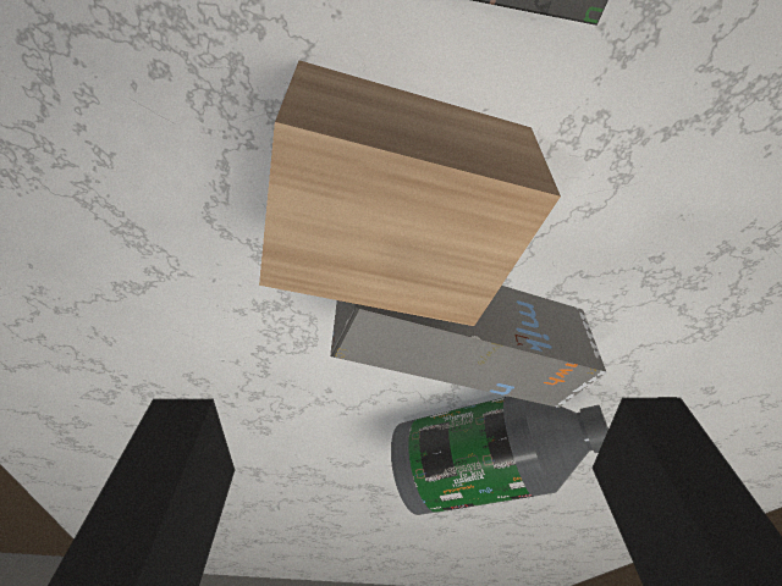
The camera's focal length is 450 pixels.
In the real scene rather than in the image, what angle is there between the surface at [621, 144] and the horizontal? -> 0 deg.
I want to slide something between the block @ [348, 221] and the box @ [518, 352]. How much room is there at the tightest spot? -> 7 mm.
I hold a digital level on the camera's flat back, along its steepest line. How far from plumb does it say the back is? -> 43 deg.
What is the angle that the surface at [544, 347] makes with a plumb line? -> 0 deg.
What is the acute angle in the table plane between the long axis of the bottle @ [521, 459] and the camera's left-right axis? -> 29 deg.
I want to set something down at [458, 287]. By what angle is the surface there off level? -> 0 deg.
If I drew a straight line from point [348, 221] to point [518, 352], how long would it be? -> 115 mm.
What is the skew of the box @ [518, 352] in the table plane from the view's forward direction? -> 69 deg.
